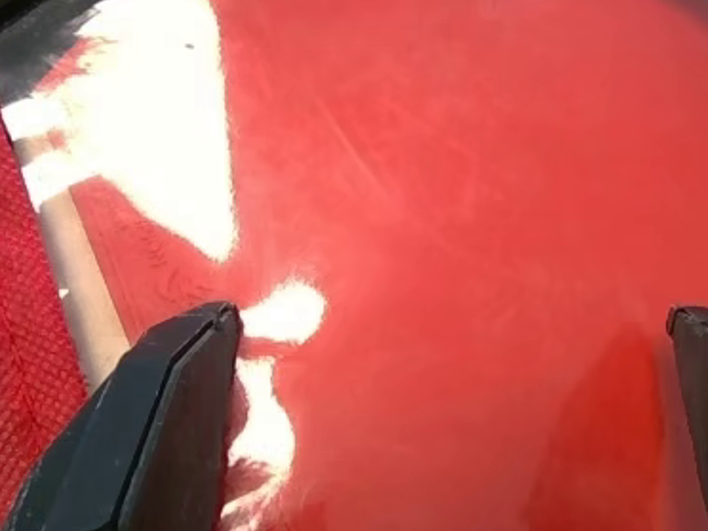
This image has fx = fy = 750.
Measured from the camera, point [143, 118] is 13.7 centimeters away.
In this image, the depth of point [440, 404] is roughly 12.8 centimeters.
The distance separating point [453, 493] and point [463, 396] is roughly 1.6 centimeters.
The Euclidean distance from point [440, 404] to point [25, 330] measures 6.8 centimeters.
